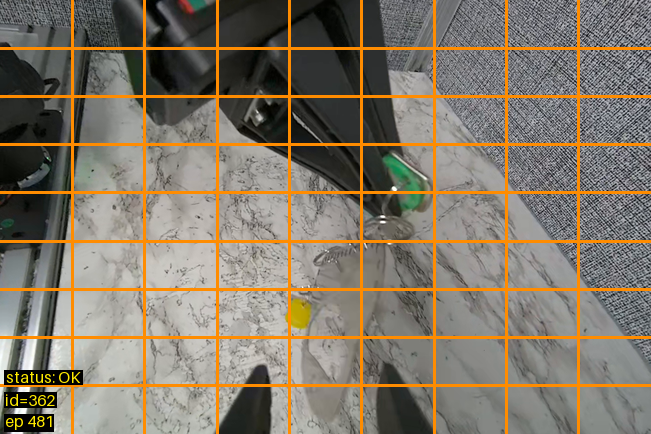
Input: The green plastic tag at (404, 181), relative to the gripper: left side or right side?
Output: right
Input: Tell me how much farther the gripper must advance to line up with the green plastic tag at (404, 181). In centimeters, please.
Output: 5.3
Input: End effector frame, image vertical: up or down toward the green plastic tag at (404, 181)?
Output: up
